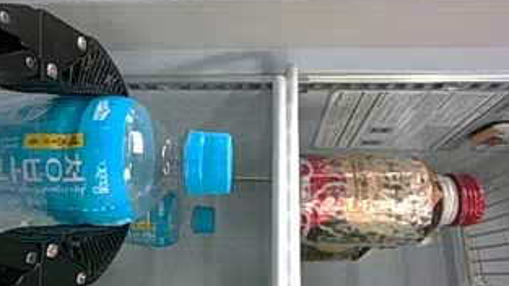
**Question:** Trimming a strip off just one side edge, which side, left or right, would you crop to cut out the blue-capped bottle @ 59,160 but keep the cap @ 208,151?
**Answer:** left

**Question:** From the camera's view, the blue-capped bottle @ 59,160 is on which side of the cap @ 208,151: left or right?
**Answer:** left

